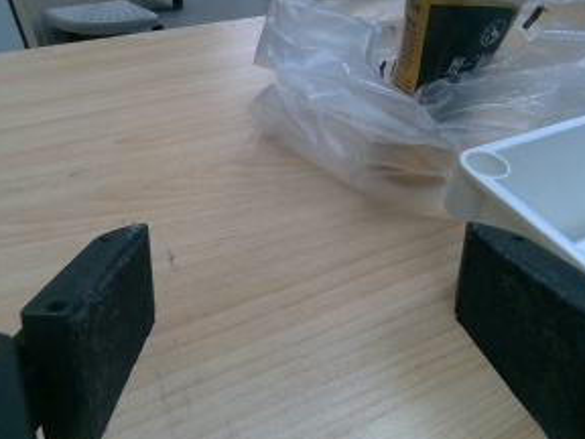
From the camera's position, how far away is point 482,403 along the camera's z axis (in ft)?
0.616

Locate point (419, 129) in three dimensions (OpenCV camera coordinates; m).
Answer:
(0.055, -0.039, 0.196)

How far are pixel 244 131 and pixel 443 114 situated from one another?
6.25 inches

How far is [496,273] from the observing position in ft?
0.290

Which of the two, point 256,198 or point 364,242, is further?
point 256,198

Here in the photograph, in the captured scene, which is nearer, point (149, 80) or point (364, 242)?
point (364, 242)

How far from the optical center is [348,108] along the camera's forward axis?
21.6cm

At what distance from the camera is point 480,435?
0.584 feet

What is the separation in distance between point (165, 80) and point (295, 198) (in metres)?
0.180

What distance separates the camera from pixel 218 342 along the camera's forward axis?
198 mm

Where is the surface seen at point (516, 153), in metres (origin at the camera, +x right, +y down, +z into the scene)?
(0.093, -0.027, 0.190)

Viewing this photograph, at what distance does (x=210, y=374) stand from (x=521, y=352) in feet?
0.447

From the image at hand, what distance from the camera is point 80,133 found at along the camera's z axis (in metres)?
0.306

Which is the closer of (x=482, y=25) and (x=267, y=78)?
(x=482, y=25)

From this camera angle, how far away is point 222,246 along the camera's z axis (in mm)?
239

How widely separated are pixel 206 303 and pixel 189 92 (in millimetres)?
209

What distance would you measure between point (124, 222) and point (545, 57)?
0.756 ft

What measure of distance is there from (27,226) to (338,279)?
17.6cm

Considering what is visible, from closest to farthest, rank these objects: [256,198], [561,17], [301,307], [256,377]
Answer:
[256,377] → [301,307] → [256,198] → [561,17]

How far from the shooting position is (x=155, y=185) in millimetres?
271

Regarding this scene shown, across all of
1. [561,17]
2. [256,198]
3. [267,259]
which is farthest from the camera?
[561,17]

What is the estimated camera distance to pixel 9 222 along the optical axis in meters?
0.240

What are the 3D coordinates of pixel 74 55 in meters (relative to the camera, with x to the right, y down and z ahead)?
(-0.202, -0.151, 0.391)
